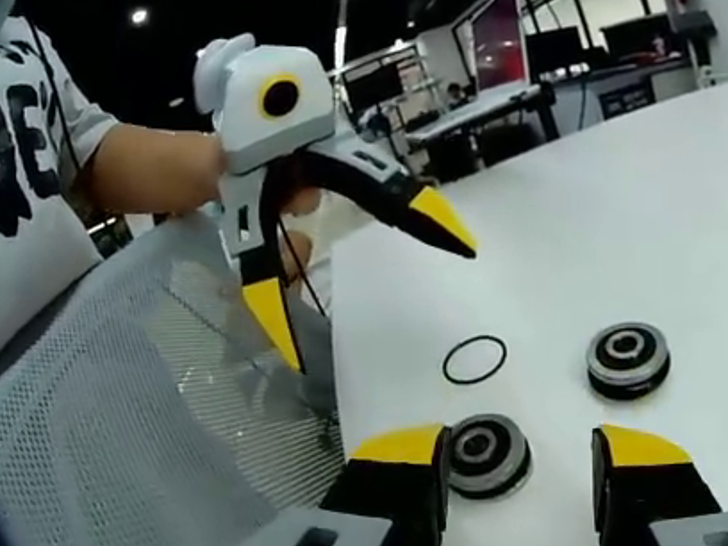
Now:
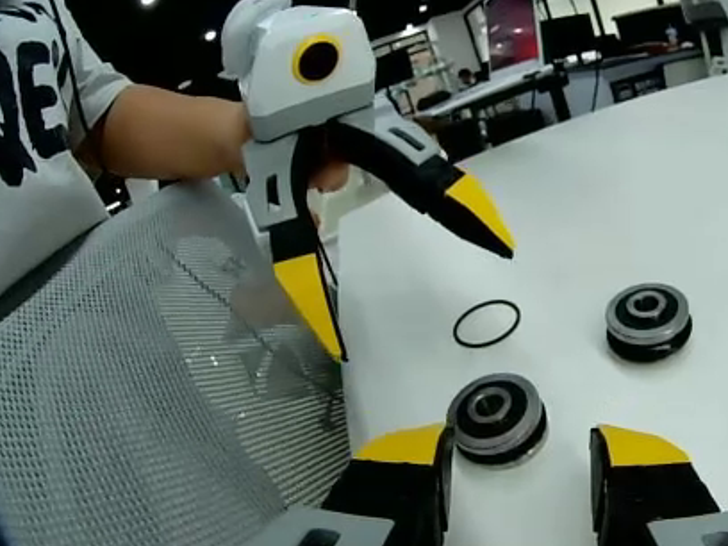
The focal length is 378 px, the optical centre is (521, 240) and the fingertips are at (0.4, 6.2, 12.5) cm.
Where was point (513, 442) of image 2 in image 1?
[500, 479]
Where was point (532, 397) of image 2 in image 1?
[516, 436]
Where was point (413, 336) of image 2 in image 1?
[404, 369]
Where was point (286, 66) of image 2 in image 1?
[252, 104]
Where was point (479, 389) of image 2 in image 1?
[466, 430]
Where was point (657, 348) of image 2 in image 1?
[636, 388]
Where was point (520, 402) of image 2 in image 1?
[504, 442]
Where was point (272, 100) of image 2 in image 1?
[241, 136]
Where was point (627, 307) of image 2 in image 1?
[606, 348]
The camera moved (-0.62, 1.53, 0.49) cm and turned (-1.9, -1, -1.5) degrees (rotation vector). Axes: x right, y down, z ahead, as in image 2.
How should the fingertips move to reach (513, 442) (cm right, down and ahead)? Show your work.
Same point in image 1: (500, 479)
Lens distortion: too large to triangulate
Depth by eye ≈ 13.3 cm
Right of the camera ≈ -0.3 cm
Down from the camera ≈ 7.9 cm
From the fingertips = (right, down, depth) − fingertips = (-0.3, 7.9, 13.3) − (0.4, 6.2, 12.5) = (-0.7, 1.7, 0.8) cm
Between the fingers? maybe
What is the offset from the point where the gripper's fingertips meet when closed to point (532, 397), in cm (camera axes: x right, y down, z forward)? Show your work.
Same point in image 1: (516, 436)
Lens distortion: too large to triangulate
Depth by eye ≈ 14.9 cm
Right of the camera ≈ 0.5 cm
Down from the camera ≈ 6.6 cm
From the fingertips = (right, down, depth) − fingertips = (0.5, 6.6, 14.9) − (0.4, 6.2, 12.5) = (0.1, 0.4, 2.4) cm
Between the fingers? no
